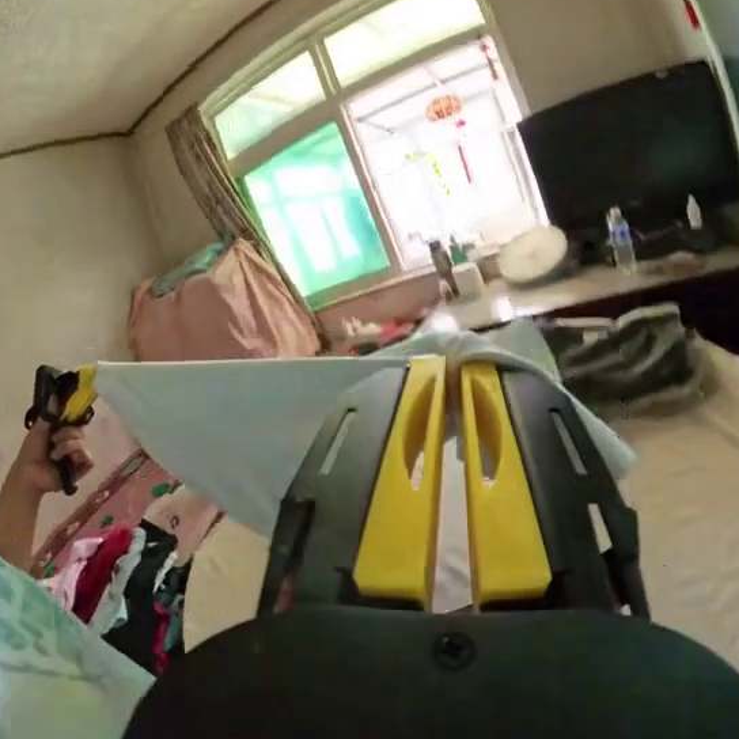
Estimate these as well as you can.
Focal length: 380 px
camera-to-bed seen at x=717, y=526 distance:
0.4 metres
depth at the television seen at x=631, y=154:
1.2 metres
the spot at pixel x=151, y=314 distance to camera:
2.4 metres
